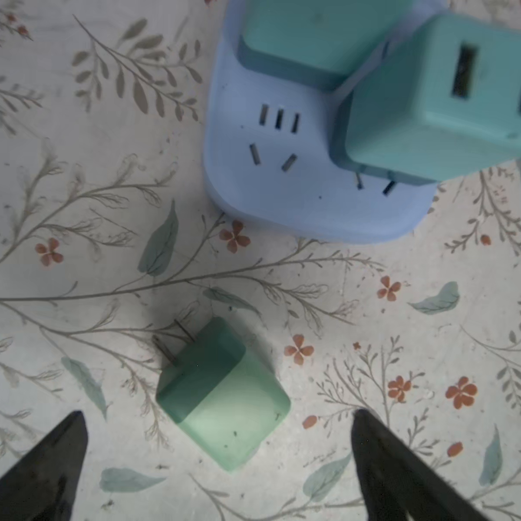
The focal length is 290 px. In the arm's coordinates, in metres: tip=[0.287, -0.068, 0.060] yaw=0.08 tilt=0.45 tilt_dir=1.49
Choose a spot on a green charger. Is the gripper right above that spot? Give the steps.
Green charger: at (222, 397)
Where the gripper would land: (211, 393)
Offset right in the picture ≈ 0.005 m
Offset up in the picture ≈ -0.002 m
Picture right, in the arm's axes = (cos(yaw), sin(yaw)) = (cos(0.08), sin(0.08)) = (0.997, 0.080)
Picture up, in the arm's axes = (-sin(yaw), cos(yaw)) = (-0.080, 0.997)
Move = offset right * picture right + offset up * picture up = 0.005 * (0.997, 0.080) + (-0.002) * (-0.080, 0.997) = (0.005, -0.002) m
New position = tip + move = (0.287, -0.068) + (0.005, -0.002) = (0.292, -0.070) m
Length of the move = sqrt(0.005^2 + (-0.002)^2) = 0.005 m
Lined up (within 0.02 m)? 0.005 < 0.02, so yes
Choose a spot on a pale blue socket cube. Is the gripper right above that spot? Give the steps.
Pale blue socket cube: at (459, 105)
Where the gripper would land: (211, 393)
Offset right in the picture ≈ 0.057 m
Offset up in the picture ≈ 0.086 m
Picture right, in the arm's axes = (cos(yaw), sin(yaw)) = (cos(0.08), sin(0.08)) = (0.997, 0.080)
Picture up, in the arm's axes = (-sin(yaw), cos(yaw)) = (-0.080, 0.997)
Move = offset right * picture right + offset up * picture up = 0.057 * (0.997, 0.080) + 0.086 * (-0.080, 0.997) = (0.050, 0.090) m
New position = tip + move = (0.287, -0.068) + (0.050, 0.090) = (0.337, 0.022) m
Length of the move = sqrt(0.050^2 + 0.090^2) = 0.103 m
Lined up (within 0.02 m)? 0.103 >= 0.02, so no
